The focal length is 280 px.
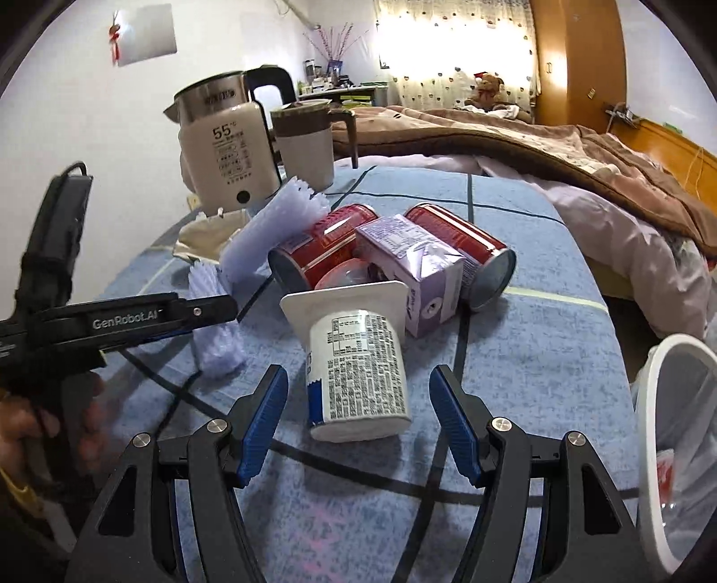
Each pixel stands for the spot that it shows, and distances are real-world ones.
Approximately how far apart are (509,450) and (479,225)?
0.824ft

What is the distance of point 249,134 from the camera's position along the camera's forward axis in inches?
12.56

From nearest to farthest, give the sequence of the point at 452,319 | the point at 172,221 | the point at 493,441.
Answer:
1. the point at 493,441
2. the point at 452,319
3. the point at 172,221

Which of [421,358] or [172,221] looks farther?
[172,221]

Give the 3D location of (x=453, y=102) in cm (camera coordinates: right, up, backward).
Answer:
(89.3, 183.3, -194.3)

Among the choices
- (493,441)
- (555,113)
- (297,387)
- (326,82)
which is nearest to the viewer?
(493,441)

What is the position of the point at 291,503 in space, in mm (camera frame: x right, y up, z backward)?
(-32, -97, -104)

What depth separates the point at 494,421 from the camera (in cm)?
7.4

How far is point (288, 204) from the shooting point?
163mm

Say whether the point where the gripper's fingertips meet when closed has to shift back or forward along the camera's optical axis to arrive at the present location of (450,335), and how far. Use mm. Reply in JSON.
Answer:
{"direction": "forward", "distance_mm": 41}

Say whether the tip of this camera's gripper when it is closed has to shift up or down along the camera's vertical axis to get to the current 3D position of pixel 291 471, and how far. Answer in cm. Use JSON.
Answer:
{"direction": "down", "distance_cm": 4.9}

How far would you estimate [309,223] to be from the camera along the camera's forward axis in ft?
0.59

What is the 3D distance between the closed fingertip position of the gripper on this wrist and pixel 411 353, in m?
0.05

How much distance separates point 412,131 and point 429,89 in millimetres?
2119

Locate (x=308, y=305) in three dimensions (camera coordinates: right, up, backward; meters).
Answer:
(-0.023, -0.001, -0.127)

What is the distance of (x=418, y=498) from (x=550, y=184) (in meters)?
0.64

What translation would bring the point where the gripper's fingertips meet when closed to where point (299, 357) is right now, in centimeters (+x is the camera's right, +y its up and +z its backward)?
(-3.8, 0.1, -4.2)

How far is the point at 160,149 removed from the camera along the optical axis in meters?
0.96

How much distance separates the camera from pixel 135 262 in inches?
12.05

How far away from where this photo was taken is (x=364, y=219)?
0.653ft

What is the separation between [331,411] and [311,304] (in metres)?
0.05

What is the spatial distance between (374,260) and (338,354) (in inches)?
2.92

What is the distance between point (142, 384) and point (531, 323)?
293 mm

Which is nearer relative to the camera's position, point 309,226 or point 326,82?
point 309,226

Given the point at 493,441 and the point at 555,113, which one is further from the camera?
the point at 555,113

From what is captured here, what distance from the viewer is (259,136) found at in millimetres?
337

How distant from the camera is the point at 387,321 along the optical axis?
13.2 centimetres
